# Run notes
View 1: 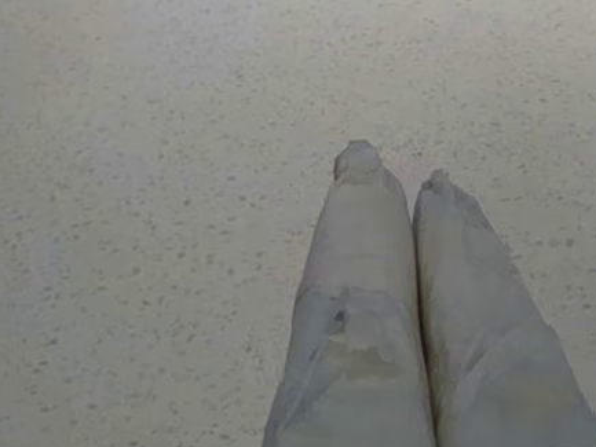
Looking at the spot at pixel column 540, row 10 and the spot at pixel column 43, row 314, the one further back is the spot at pixel column 540, row 10.
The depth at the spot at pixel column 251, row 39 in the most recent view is 53 cm.
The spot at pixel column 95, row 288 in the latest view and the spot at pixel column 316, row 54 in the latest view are 20 cm apart.
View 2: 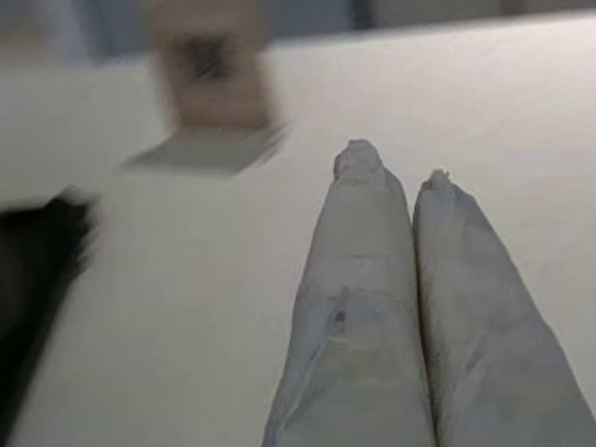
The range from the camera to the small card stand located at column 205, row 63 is 71 cm.
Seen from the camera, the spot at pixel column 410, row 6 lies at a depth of 207 cm.
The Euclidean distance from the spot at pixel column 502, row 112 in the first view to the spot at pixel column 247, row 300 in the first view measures 17 cm.
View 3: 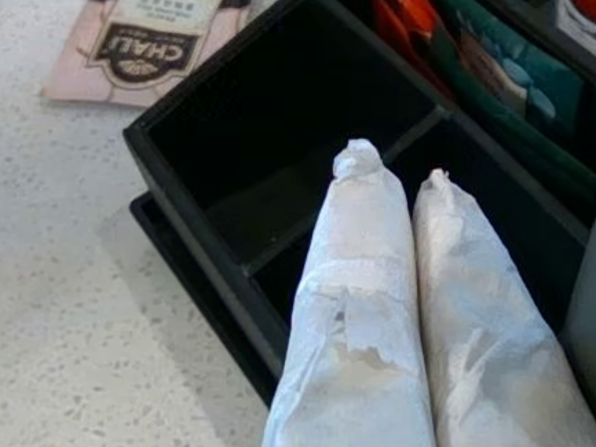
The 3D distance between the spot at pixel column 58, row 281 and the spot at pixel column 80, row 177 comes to 5 cm.
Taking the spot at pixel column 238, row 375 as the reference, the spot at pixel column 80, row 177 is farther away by 8 cm.
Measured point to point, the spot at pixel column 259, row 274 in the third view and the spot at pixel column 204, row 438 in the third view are 7 cm apart.
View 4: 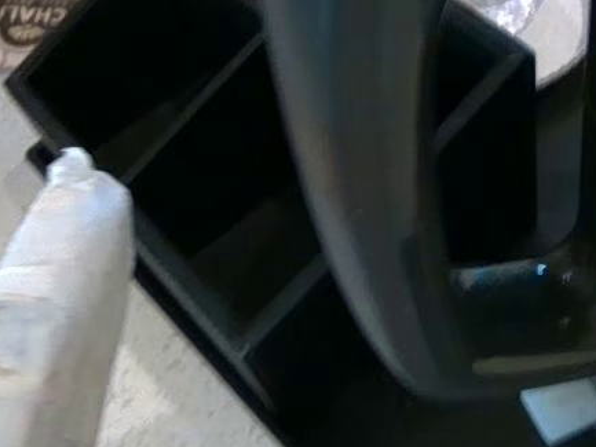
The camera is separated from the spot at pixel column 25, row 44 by 45 cm.
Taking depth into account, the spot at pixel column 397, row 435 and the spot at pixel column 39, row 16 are 29 cm apart.
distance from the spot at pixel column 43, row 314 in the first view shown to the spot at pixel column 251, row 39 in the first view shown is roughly 22 cm
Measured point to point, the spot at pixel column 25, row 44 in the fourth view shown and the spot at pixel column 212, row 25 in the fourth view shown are 14 cm apart.
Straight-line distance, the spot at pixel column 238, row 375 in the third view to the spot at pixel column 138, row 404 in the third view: 4 cm.
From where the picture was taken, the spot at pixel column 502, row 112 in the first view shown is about 45 cm away.
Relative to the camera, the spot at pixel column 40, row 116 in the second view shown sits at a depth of 83 cm.
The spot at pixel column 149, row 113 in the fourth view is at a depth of 40 cm.
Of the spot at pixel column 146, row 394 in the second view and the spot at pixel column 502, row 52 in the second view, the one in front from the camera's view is the spot at pixel column 146, row 394 in the second view.
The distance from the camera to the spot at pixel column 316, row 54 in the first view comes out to 51 cm.
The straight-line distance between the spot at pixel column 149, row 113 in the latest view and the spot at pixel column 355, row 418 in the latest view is 18 cm.
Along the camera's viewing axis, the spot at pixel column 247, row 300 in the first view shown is 37 cm out.
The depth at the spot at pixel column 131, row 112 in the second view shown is 81 cm.
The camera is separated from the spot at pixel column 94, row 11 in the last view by 35 cm.
